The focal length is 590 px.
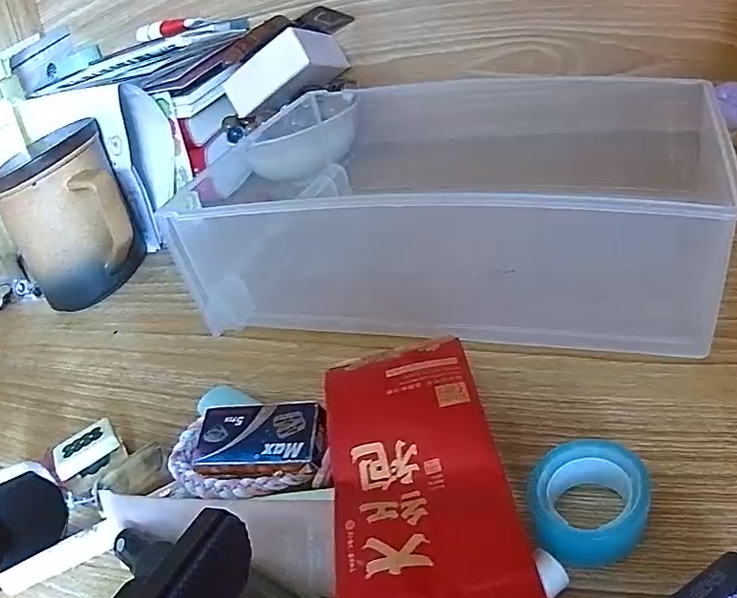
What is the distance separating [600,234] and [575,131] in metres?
0.16

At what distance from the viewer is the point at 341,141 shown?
1.318 feet

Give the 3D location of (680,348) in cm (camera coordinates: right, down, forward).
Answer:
(12.5, 1.9, 21.4)

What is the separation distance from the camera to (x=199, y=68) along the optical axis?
41.3 centimetres

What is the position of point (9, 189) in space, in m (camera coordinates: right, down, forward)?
(-0.244, -0.076, 0.337)

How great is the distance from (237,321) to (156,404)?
2.46 inches

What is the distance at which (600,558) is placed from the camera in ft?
0.51

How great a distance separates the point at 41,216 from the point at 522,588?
1.192 ft

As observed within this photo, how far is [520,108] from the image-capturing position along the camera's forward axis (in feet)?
1.09

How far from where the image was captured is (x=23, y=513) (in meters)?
0.12

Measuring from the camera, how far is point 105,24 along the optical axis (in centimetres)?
51.6

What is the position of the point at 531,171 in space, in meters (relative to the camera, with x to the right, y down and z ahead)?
(0.099, -0.081, 0.353)

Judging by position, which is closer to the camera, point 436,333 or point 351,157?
point 436,333

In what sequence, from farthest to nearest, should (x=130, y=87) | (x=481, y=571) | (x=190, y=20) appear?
(x=190, y=20)
(x=130, y=87)
(x=481, y=571)

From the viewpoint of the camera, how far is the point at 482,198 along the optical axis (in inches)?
8.24

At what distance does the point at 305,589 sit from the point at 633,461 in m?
0.11

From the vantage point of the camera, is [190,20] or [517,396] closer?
[517,396]

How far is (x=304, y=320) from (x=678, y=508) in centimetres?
19.4

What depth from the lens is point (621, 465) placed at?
0.17 metres

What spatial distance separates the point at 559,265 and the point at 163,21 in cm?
45.4

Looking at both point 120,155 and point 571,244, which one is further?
point 120,155

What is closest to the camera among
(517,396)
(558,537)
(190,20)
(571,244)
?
(558,537)

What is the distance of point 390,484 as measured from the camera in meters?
0.18
